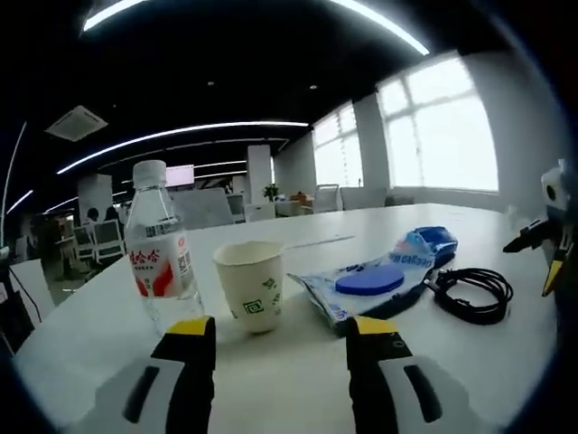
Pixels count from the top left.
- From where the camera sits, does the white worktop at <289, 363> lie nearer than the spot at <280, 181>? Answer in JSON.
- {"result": true}
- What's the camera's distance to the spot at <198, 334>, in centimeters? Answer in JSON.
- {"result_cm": 8.0}
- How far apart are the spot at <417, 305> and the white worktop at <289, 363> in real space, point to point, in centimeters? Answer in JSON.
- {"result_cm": 16.4}
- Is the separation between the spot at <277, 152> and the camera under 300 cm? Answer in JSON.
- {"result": false}
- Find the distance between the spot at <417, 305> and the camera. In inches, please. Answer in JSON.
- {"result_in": 7.0}
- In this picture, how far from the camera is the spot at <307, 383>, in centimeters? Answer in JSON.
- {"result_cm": 11.1}
